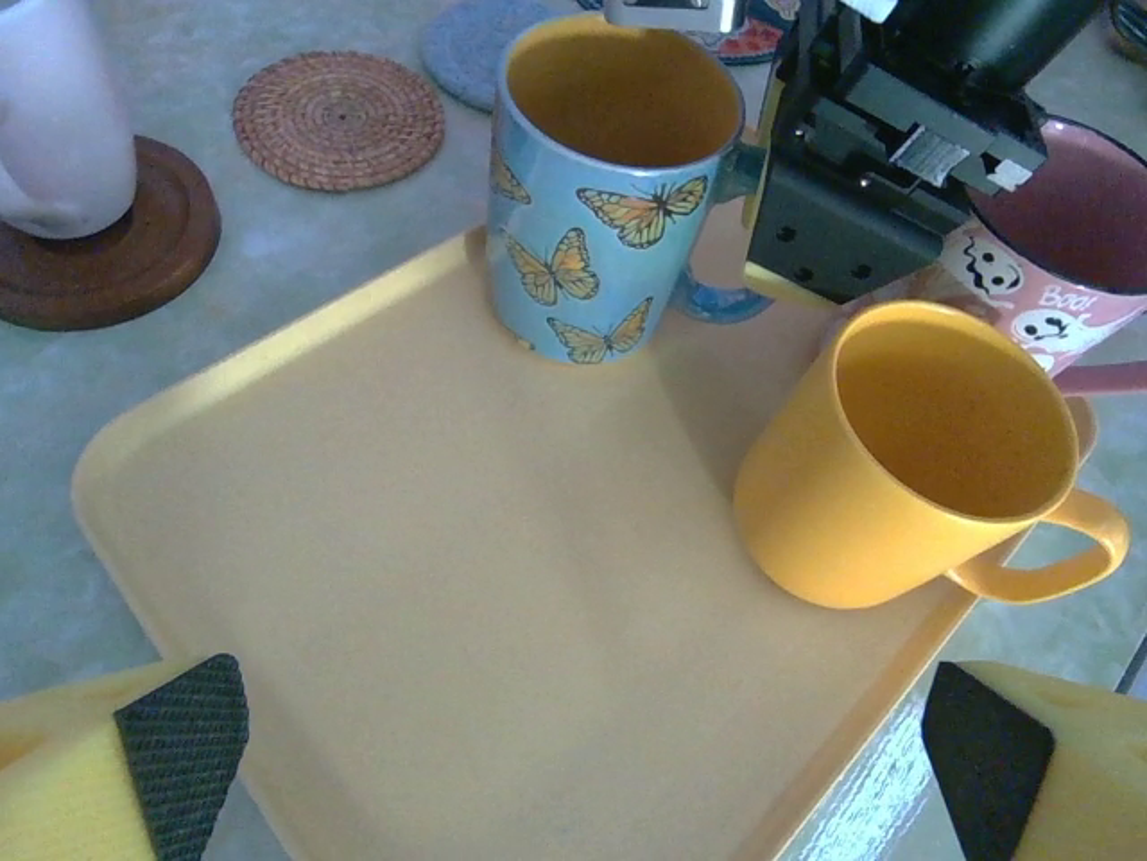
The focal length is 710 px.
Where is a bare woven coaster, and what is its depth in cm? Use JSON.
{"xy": [337, 121], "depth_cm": 37.0}
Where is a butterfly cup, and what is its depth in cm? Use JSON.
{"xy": [601, 200], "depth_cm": 22.9}
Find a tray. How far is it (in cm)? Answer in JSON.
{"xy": [450, 594], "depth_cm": 26.2}
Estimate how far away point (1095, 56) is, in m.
0.525
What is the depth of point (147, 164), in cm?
32.9
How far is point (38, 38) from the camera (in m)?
0.233
